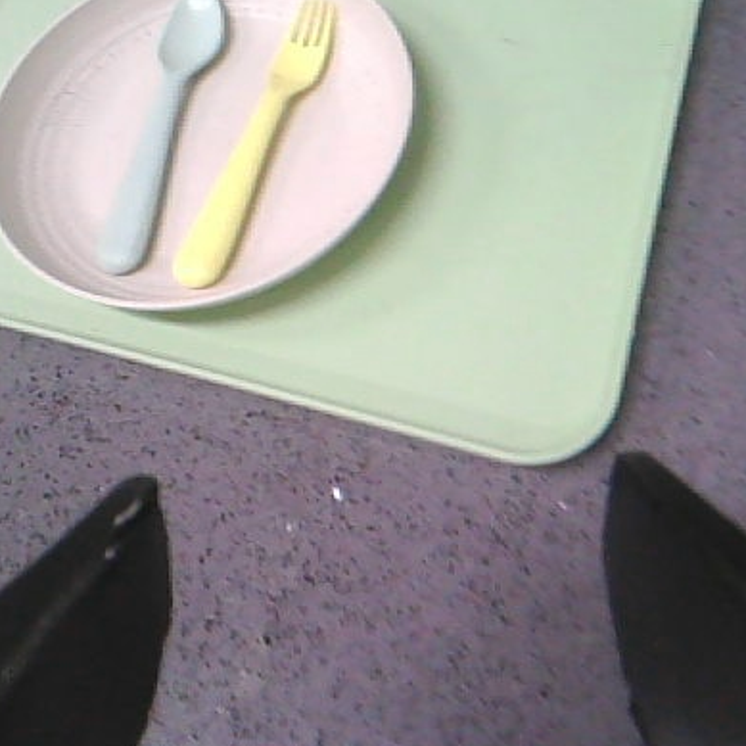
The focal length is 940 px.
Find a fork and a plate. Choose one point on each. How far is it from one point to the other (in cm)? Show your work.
Fork: pixel (204, 256), depth: about 40.7 cm
Plate: pixel (68, 117), depth: about 47.4 cm
Offset in the image plane: about 10.6 cm
Depth offset = 47.4 - 40.7 = 6.7 cm
Straight-line distance = sqrt(offset in the image plane^2 + depth offset^2) = sqrt(10.6^2 + 6.7^2) = 12.5 cm
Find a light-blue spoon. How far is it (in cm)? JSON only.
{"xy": [192, 41], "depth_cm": 48.1}
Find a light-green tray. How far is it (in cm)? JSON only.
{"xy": [468, 319], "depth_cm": 38.1}
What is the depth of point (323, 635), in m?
0.332
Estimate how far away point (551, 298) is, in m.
0.380
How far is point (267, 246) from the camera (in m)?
0.414
